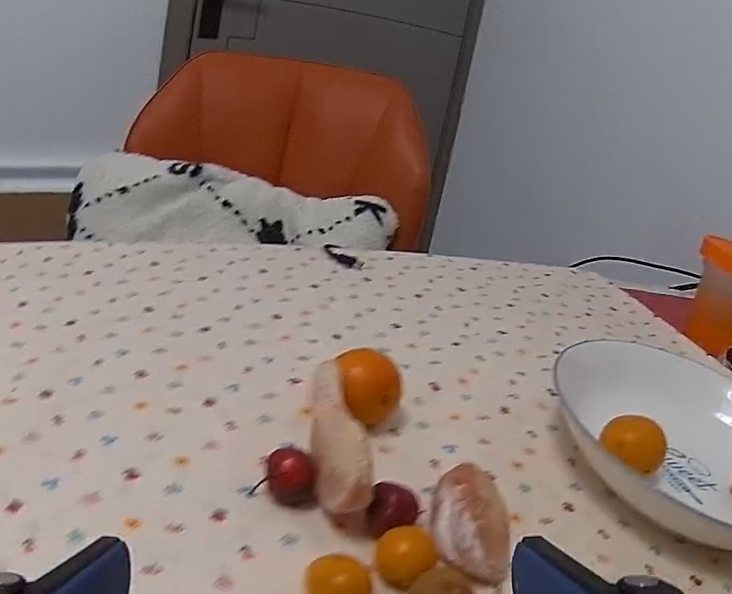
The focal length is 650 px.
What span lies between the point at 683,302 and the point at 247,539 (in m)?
0.667

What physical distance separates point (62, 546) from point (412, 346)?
0.285 meters

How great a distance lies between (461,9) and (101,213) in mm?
1382

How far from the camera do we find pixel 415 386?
1.310ft

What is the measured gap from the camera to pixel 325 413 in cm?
28.9

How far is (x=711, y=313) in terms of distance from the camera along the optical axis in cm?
59.2

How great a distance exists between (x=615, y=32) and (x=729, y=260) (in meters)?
0.977

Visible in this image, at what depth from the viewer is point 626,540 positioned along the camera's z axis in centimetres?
29.5

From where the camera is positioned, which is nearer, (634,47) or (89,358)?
(89,358)

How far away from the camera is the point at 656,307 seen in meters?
0.687

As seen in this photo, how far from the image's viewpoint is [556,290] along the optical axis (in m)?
0.640

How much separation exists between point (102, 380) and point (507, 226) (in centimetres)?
149.2

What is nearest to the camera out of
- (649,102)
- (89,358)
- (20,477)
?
(20,477)

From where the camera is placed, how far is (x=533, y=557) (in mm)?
128

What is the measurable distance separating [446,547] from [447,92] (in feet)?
5.983

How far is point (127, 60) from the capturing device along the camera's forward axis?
1.553 metres

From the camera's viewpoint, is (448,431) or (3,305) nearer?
(448,431)

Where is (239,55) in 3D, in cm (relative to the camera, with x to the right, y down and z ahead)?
(-20.7, -41.7, 103.4)

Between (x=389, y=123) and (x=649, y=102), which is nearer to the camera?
(x=389, y=123)

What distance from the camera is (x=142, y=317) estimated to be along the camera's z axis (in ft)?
1.359

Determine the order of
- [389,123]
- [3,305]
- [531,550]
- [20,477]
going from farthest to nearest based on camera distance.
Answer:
[389,123] > [3,305] > [20,477] > [531,550]

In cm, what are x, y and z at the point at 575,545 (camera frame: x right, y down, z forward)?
(10.4, 11.7, 28.6)

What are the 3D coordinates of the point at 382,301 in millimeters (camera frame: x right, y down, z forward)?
(13, 3, 517)
